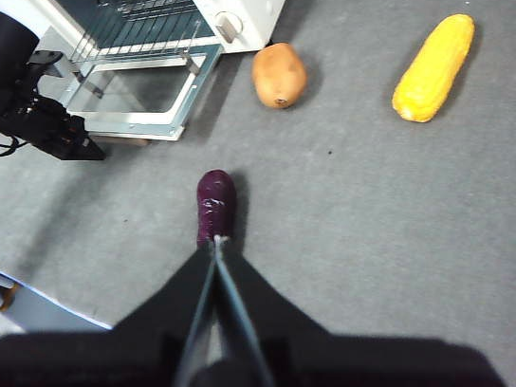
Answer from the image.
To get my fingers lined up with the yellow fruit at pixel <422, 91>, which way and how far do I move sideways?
It comes to 19.5 cm to the right.
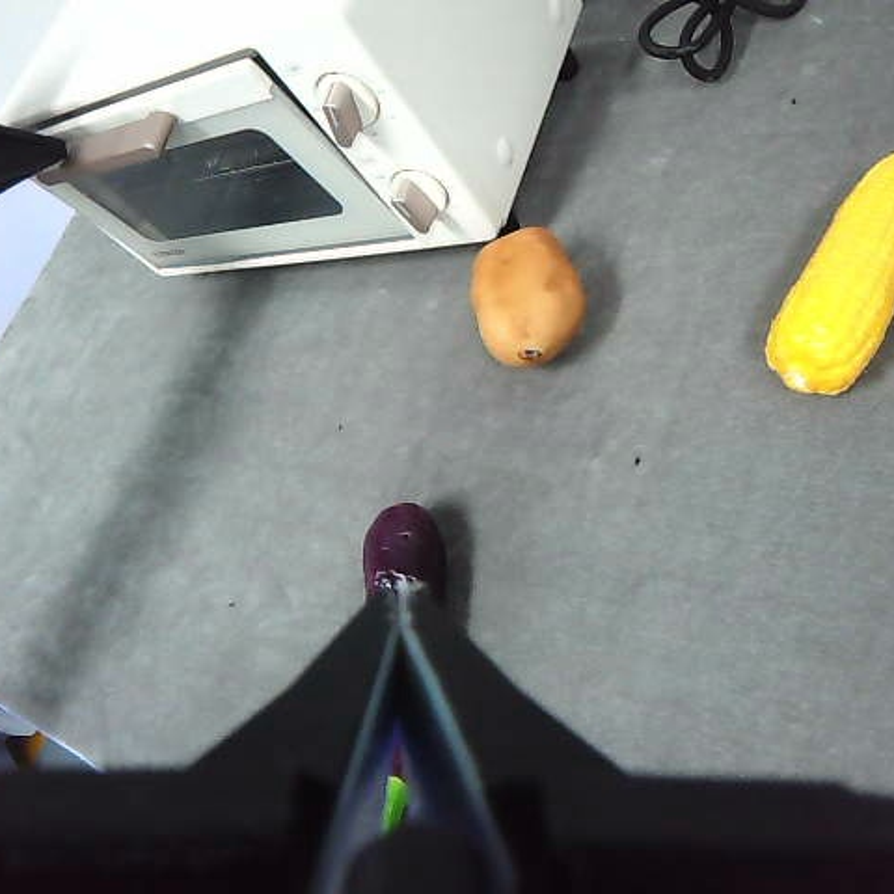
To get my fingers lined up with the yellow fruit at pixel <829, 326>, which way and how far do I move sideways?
It comes to 18.6 cm to the right.
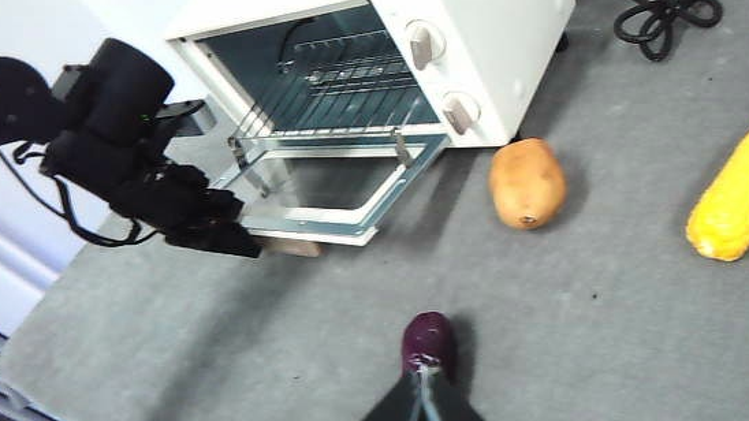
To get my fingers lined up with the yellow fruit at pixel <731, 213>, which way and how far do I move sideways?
It comes to 20.7 cm to the right.
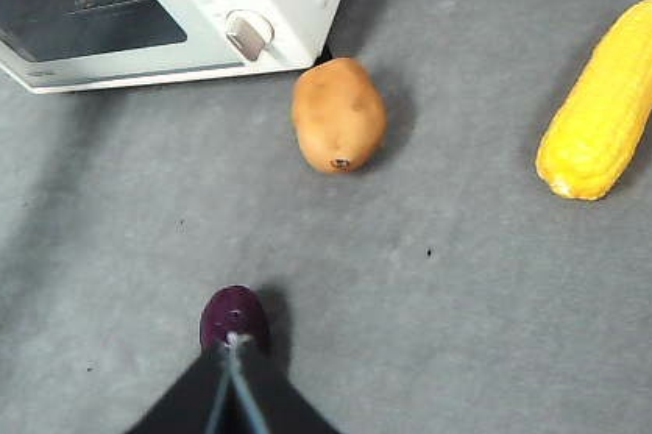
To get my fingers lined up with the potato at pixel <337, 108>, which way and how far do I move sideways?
It comes to 6.7 cm to the right.
